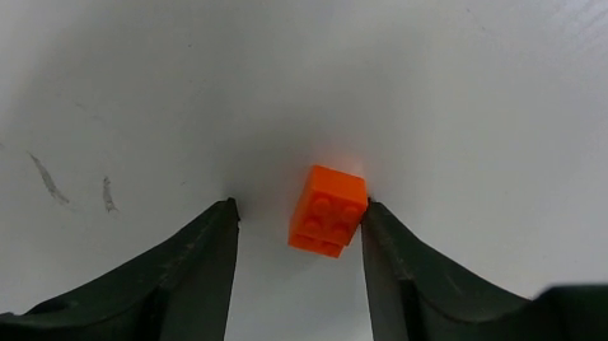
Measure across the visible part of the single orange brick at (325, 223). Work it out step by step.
Physical span: about 2.5 cm
Endpoints: (316, 252), (343, 172)
Apparent span = sqrt((343 - 316)^2 + (252 - 172)^2) = 84 px
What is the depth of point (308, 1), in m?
0.12
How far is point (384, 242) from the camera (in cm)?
10.8
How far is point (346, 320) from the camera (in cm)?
17.4
